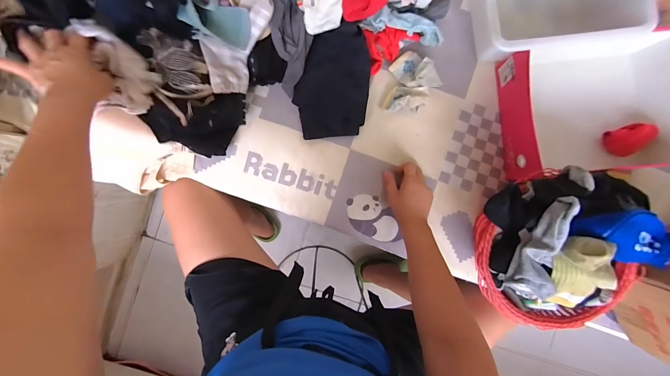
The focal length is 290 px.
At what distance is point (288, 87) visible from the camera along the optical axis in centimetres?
54.9

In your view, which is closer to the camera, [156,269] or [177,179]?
[177,179]

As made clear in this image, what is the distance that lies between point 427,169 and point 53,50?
0.632 meters

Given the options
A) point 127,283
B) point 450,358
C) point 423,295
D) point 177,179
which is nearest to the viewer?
point 450,358

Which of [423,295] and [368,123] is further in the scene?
[368,123]

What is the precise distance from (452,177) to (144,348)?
3.815 feet

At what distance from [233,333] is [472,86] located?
648mm

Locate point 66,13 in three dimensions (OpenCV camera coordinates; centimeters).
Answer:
(-39.4, -25.6, 42.0)

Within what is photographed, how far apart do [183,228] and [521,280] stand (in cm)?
59.2

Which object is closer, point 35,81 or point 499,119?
point 35,81

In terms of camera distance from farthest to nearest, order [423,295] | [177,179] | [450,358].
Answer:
[177,179] > [423,295] > [450,358]

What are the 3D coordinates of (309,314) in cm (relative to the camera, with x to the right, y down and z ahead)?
(-3.9, 19.6, 44.3)

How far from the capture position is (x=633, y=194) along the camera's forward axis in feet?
1.563

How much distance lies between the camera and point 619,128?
1.887 ft

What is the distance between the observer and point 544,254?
45.0cm

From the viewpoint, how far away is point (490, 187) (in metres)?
0.584

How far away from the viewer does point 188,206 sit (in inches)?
21.48

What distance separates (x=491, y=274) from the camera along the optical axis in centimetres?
49.7

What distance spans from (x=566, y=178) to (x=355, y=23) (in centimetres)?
43.8

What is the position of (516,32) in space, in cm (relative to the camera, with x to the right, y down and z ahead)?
(38.2, -32.7, 60.2)

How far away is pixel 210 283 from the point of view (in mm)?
522

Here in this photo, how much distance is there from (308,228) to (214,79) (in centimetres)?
64.3

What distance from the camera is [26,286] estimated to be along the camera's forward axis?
0.833 ft
